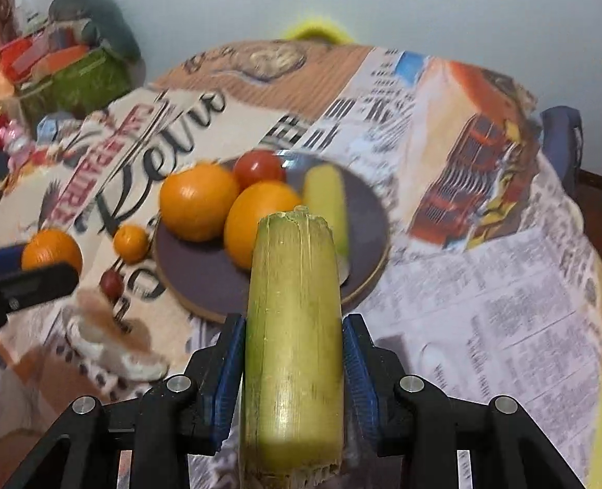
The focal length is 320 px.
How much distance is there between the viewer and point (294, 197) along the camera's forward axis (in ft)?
0.72

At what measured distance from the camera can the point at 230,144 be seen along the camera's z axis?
14.66 inches

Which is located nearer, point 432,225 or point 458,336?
point 458,336

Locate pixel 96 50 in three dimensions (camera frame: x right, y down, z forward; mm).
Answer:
(-969, -936, 1096)

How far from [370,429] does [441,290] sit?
0.18 m

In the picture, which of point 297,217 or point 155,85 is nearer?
point 297,217

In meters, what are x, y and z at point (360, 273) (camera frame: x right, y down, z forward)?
(0.042, 0.020, 0.224)

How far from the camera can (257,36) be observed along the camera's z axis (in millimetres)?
1148

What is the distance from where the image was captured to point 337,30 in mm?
1068

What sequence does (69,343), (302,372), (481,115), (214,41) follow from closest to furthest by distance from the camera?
(302,372) → (69,343) → (481,115) → (214,41)

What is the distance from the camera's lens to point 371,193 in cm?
28.1

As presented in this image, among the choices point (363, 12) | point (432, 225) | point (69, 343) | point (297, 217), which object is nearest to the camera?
point (297, 217)

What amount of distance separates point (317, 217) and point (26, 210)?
39.5 cm

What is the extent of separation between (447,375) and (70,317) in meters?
0.26

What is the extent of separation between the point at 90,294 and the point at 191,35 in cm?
141.5

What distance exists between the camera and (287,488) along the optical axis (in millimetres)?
81

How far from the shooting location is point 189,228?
0.24 metres

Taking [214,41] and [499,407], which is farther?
[214,41]

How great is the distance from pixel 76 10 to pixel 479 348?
1804 mm

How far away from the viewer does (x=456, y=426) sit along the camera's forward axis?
0.06m

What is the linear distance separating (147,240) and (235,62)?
1.237 feet

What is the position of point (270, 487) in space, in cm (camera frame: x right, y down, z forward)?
(-0.9, 7.7, 8.0)

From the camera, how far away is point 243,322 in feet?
0.37
